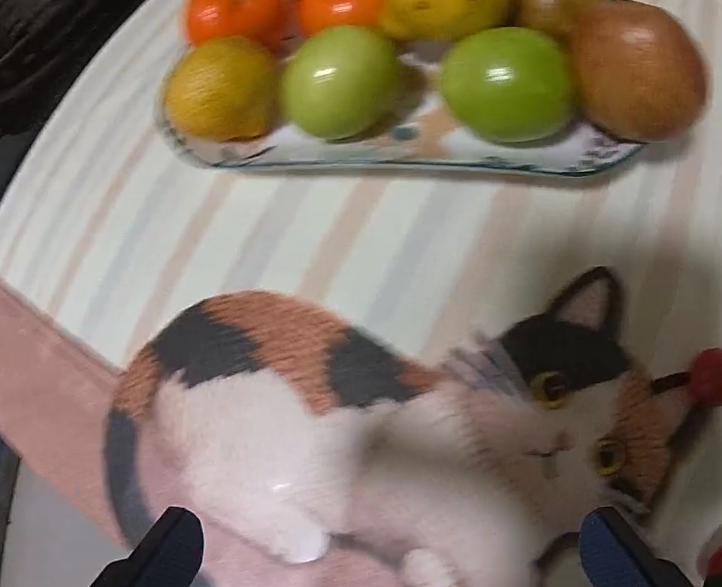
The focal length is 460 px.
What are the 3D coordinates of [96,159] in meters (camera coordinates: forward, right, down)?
(0.276, -0.183, -0.101)

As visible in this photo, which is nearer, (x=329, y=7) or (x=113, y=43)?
(x=329, y=7)

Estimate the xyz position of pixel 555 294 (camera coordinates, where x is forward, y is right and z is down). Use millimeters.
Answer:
(192, 85, -2)

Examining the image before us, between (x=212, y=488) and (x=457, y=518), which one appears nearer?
(x=457, y=518)

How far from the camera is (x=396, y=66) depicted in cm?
19.4

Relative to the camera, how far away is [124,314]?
232 millimetres

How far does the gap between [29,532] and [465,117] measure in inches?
62.11

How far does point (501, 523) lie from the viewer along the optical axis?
0.546ft

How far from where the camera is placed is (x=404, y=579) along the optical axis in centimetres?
16.6

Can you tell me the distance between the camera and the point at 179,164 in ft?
0.837

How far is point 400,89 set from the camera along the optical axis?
201 mm

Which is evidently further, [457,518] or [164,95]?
[164,95]

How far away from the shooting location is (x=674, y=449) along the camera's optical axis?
0.160 metres

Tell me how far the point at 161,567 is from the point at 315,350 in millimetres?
133

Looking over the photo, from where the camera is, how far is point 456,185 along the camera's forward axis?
21.6cm

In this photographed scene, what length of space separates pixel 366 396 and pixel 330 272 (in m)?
0.060

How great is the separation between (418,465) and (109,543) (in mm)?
1203
